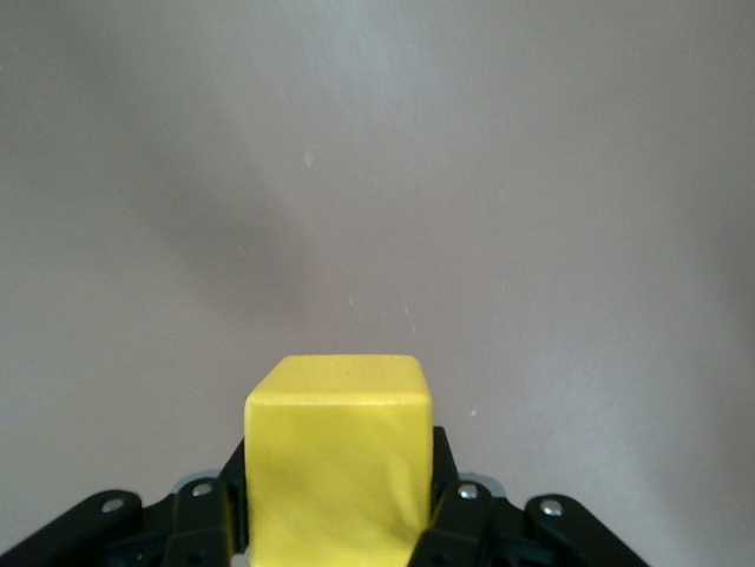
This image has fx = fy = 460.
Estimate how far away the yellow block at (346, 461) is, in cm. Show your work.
Physical size: about 4.8 cm
Endpoints: (245, 461), (431, 461)
Size in pixels = 431 - 245 = 186 px
Depth = focal length * physical size / size in pixels = 460 * 4.8 / 186 = 11.9 cm
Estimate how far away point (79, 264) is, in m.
0.28
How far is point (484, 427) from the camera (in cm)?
29.9
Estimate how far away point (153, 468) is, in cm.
30.0
